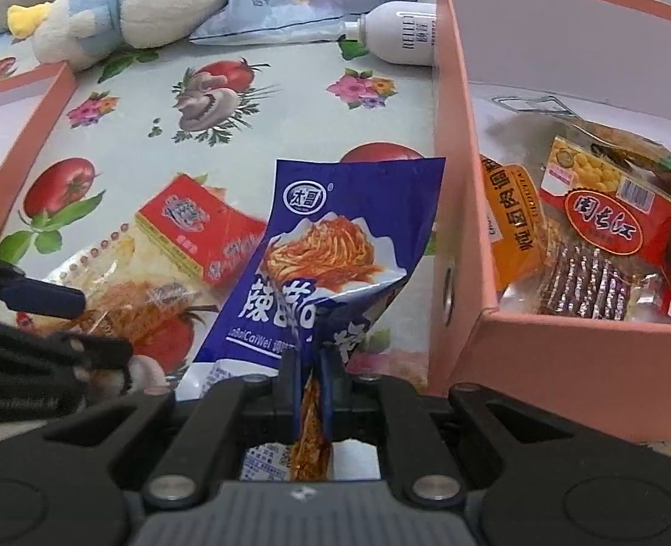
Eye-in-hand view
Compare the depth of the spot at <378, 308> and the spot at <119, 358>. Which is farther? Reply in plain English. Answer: That's the spot at <119, 358>.
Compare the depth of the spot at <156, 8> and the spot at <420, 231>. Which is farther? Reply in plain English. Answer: That's the spot at <156, 8>.
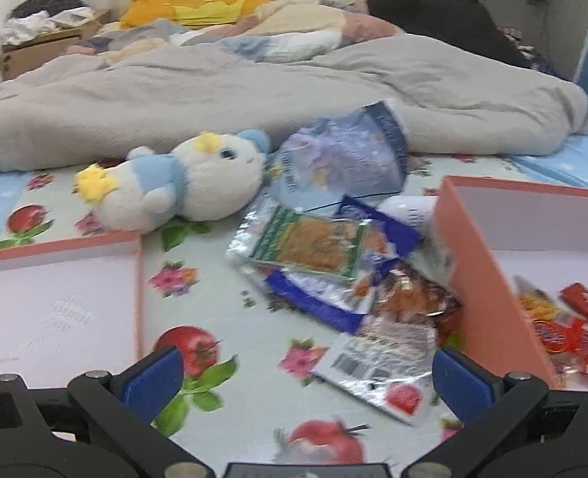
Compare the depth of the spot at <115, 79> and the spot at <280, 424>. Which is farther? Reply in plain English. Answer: That's the spot at <115, 79>.
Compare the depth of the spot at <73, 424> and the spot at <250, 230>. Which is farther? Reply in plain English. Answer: That's the spot at <250, 230>.
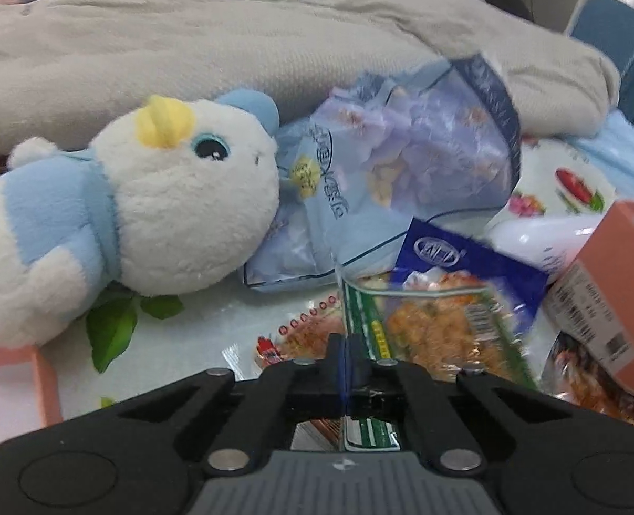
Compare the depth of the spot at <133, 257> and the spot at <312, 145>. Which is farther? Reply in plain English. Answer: That's the spot at <312, 145>.
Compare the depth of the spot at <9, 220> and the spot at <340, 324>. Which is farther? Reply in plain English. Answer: That's the spot at <340, 324>.
